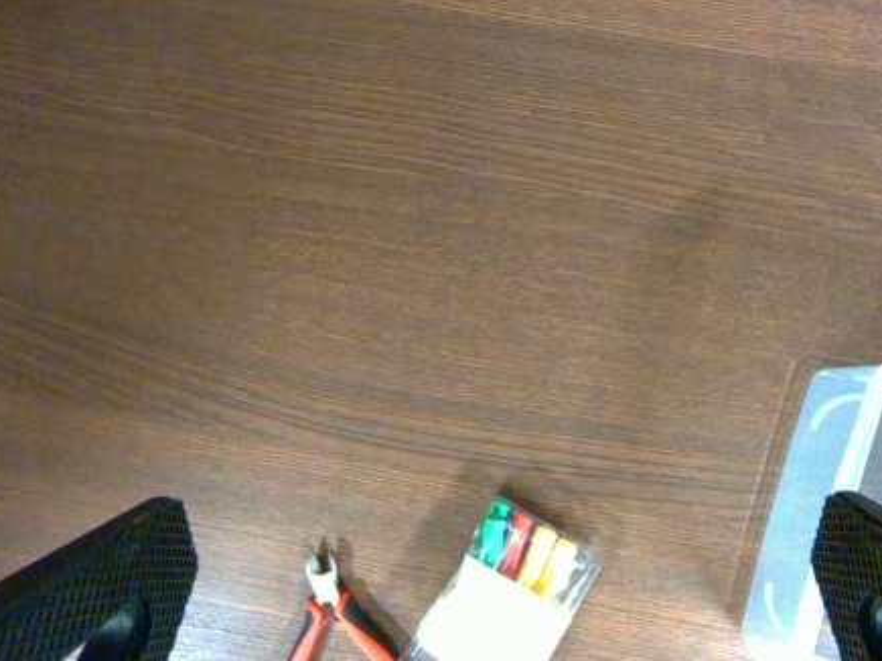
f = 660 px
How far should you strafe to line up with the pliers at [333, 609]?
Left by 10.0 cm.
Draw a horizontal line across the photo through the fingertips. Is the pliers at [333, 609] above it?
No.
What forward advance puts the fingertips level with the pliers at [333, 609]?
18.7 cm.
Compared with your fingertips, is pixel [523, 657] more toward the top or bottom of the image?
Bottom.
